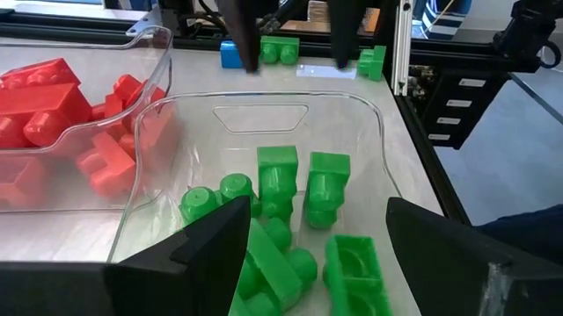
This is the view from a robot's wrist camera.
What is the range offset of the surface at column 497, row 183 behind the surface at column 259, row 162?
Just about 113.6 cm.
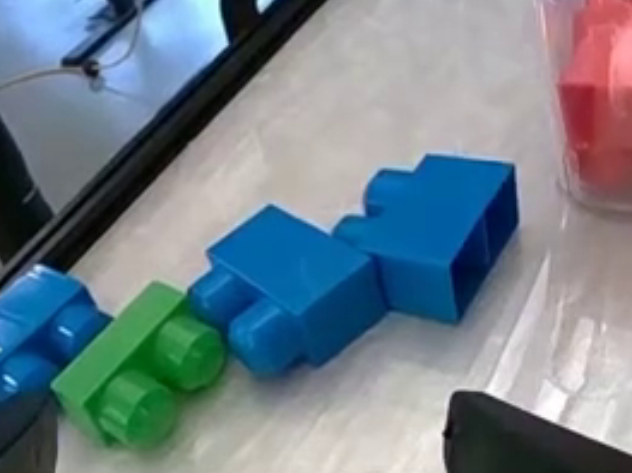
What is the range offset of the surface at column 481, row 214 behind the surface at column 582, row 428?
Just about 4.3 cm.
